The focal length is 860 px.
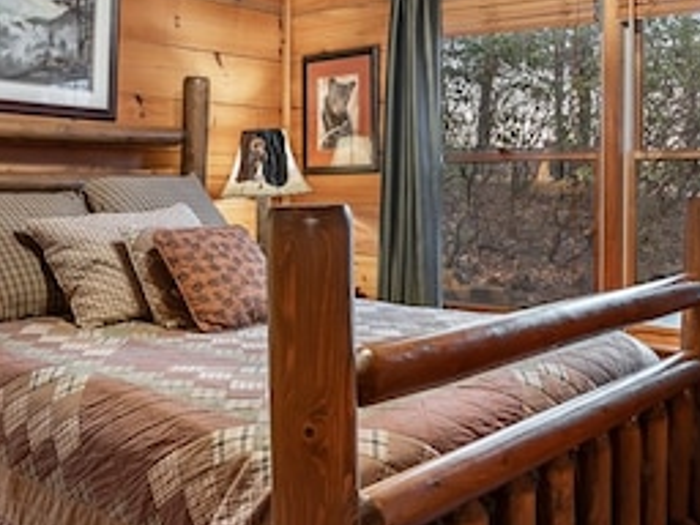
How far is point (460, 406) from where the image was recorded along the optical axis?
59.7 inches

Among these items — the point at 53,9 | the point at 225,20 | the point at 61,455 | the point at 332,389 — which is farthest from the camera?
the point at 225,20

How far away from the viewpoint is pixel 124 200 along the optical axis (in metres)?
2.97

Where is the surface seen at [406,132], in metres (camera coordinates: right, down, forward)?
(0.22, -0.52, 3.38)

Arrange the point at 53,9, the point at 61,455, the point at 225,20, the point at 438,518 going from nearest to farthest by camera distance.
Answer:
1. the point at 438,518
2. the point at 61,455
3. the point at 53,9
4. the point at 225,20

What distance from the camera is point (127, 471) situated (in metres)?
1.42

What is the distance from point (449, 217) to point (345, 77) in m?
0.79

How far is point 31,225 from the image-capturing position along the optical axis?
2.49 metres

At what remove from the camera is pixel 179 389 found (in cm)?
161

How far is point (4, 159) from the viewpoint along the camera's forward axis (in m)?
3.02

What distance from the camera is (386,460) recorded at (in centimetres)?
132

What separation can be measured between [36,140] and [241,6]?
1194 millimetres

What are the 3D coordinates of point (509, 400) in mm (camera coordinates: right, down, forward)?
(292, 248, 1597)

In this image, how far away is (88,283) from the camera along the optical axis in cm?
238

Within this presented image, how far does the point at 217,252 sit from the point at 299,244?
1387 mm

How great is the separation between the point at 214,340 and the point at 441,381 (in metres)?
1.01

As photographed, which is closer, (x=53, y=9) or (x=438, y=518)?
(x=438, y=518)

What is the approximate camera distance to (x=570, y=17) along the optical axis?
314 centimetres

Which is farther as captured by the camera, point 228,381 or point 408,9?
point 408,9

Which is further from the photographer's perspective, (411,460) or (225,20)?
(225,20)

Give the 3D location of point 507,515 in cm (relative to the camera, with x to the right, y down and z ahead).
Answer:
(26, 42, 148)

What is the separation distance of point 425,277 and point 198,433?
82.0 inches

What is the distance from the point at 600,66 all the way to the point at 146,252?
178 centimetres
